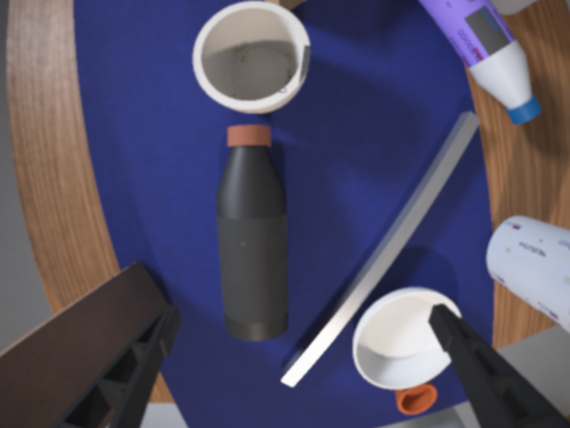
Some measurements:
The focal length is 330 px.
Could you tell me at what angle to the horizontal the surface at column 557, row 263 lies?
90°.
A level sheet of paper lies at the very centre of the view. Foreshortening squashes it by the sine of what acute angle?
80°.
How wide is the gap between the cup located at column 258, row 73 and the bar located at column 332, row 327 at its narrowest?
11.9 cm.
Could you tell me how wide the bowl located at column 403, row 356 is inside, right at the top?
9.2 cm.
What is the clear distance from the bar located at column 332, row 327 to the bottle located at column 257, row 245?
3.0 cm.
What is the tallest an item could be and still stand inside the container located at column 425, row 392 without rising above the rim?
1.6 cm.
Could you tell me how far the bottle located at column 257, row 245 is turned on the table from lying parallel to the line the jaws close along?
88°.
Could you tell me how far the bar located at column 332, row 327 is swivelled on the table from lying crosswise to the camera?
57°.
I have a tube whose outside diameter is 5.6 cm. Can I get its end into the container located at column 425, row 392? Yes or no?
No.
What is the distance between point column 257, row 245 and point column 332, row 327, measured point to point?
10.2 cm.
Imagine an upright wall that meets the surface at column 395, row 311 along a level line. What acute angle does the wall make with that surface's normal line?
0°.
